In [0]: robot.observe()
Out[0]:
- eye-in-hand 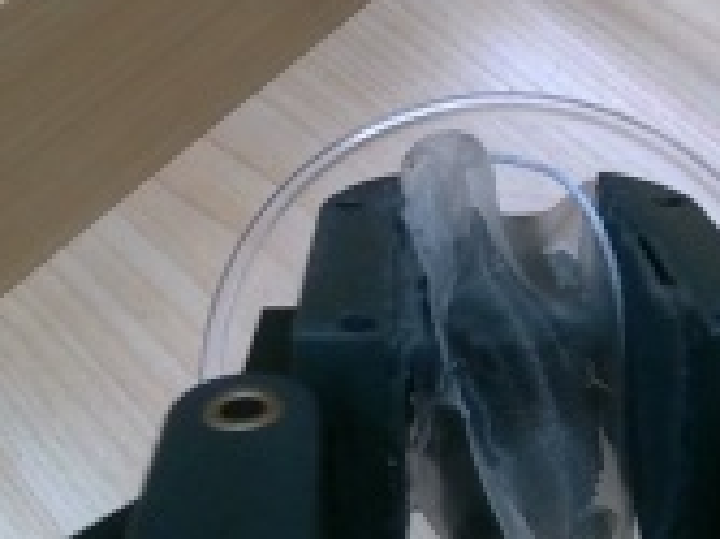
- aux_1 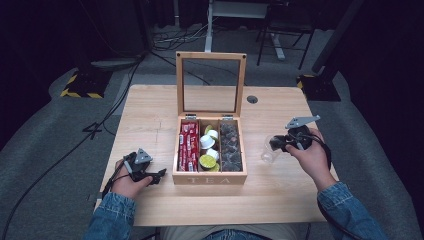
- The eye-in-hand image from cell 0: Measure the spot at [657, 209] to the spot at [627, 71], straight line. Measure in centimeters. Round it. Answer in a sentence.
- The spot at [657, 209] and the spot at [627, 71] sit about 14 centimeters from each other.
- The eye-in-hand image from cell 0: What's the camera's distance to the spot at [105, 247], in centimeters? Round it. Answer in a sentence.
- The spot at [105, 247] appears at a camera distance of 22 centimeters.
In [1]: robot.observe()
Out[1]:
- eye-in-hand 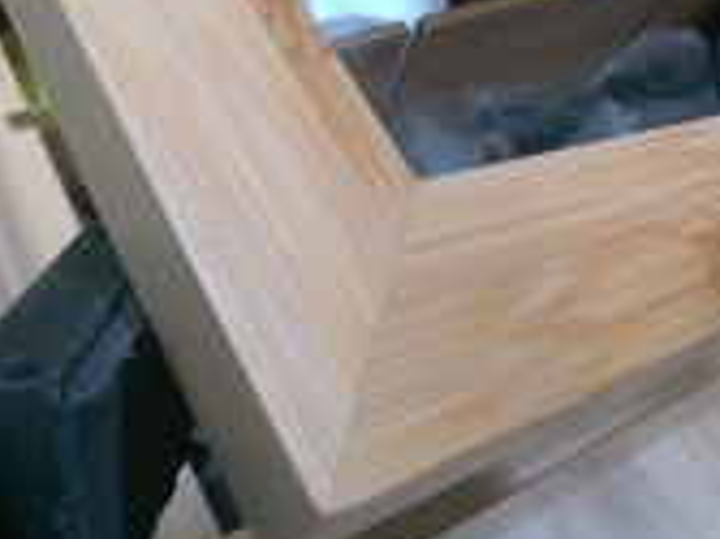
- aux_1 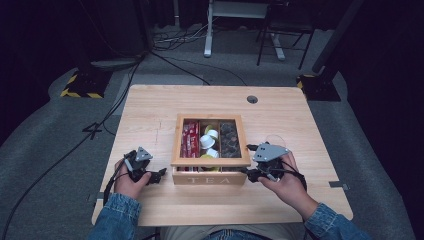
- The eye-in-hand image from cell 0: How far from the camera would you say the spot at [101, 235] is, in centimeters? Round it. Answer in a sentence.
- The range from the camera to the spot at [101, 235] is 22 centimeters.
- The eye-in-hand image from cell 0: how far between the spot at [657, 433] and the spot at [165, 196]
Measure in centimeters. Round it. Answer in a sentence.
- The actual distance between the spot at [657, 433] and the spot at [165, 196] is close to 16 centimeters.
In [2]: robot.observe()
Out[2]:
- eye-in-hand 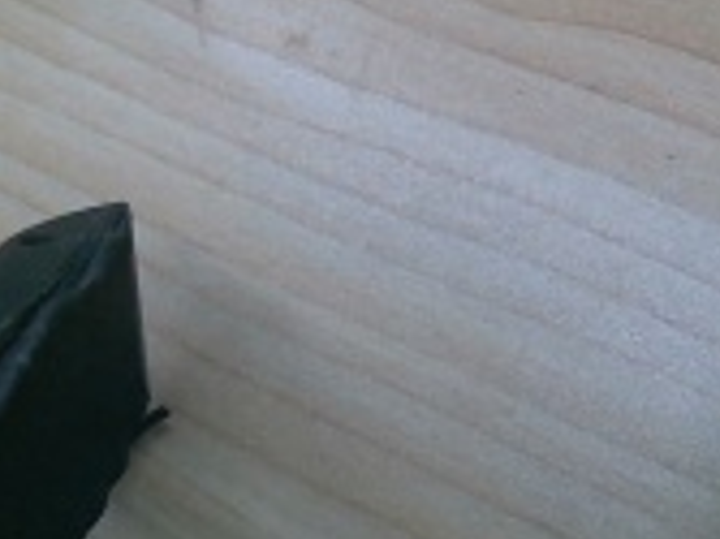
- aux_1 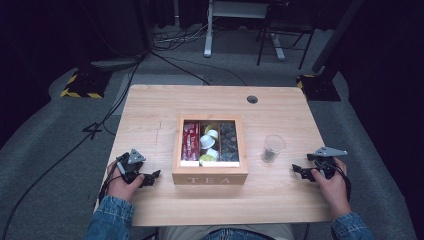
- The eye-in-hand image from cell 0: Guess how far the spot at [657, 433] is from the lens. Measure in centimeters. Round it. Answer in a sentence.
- The camera sees the spot at [657, 433] at a depth of 8 centimeters.
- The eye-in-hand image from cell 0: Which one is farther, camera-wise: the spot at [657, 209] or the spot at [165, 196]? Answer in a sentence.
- Of the spot at [657, 209] and the spot at [165, 196], the camera is farther from the spot at [165, 196].
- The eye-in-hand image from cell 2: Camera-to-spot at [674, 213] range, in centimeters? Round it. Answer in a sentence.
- The range from the camera to the spot at [674, 213] is 11 centimeters.
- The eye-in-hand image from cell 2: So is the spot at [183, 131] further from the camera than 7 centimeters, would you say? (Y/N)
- Y
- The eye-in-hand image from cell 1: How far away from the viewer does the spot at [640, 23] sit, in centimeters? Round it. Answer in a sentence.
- The z-distance from the camera to the spot at [640, 23] is 20 centimeters.
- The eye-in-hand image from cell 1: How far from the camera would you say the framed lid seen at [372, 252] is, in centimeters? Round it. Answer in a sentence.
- Seen from the camera, the framed lid seen at [372, 252] lies at a depth of 8 centimeters.
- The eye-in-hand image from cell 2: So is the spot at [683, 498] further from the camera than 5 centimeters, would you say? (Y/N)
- Y
